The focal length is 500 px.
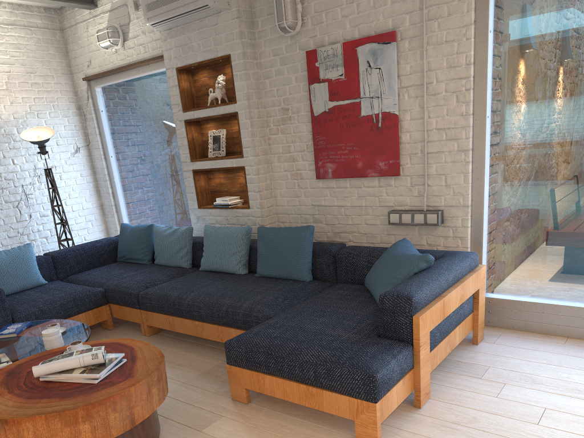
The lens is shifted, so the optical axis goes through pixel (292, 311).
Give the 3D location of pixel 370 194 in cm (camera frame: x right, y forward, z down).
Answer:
(61, 387, -92)

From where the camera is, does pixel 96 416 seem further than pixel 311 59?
No

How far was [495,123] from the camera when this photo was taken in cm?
327

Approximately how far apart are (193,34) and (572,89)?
2971 millimetres

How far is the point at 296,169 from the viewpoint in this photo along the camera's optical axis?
13.8ft

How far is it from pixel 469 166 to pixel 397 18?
43.3 inches

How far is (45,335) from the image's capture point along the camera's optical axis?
2.93 m

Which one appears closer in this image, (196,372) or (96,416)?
(96,416)

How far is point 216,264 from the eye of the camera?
4.24 m

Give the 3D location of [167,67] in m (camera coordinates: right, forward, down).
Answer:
(-1.12, 4.50, -2.21)

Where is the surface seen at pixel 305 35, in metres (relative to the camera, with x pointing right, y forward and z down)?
(0.11, 3.77, -2.09)

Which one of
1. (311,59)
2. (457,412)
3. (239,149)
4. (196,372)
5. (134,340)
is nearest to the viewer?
(457,412)

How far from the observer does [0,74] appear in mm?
5083

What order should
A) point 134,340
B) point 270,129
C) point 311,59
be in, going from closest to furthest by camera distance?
point 134,340, point 311,59, point 270,129

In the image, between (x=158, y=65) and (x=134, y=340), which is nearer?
(x=134, y=340)

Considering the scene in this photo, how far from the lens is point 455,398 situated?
277cm

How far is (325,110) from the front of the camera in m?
3.84

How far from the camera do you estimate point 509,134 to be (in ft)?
10.6

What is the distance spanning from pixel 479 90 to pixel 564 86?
49 cm

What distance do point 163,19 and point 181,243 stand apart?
1848 millimetres

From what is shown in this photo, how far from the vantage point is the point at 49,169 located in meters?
5.22

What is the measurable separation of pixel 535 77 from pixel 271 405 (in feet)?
8.40

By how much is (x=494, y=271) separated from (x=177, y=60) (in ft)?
10.7
